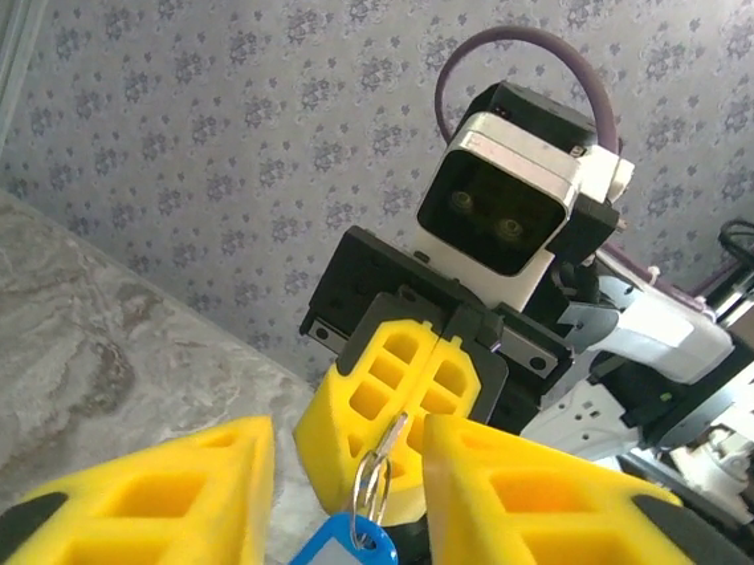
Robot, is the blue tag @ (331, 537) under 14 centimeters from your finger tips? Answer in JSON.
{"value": true}
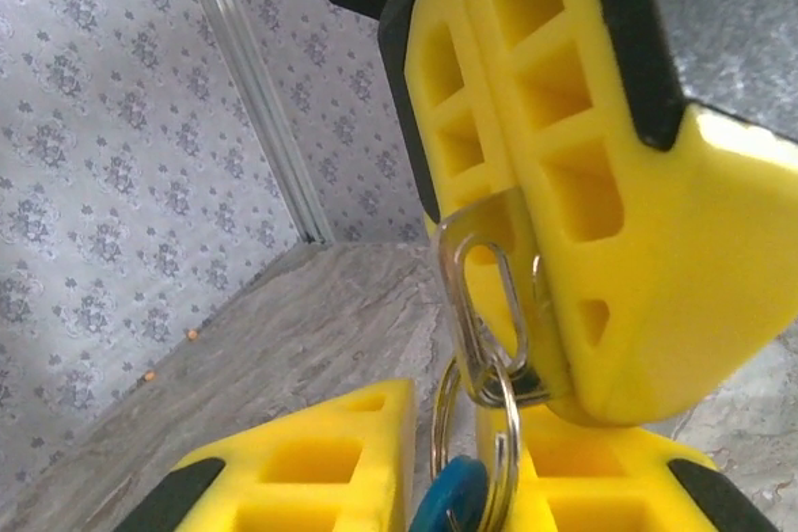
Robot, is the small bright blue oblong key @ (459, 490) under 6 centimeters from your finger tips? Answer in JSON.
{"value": true}
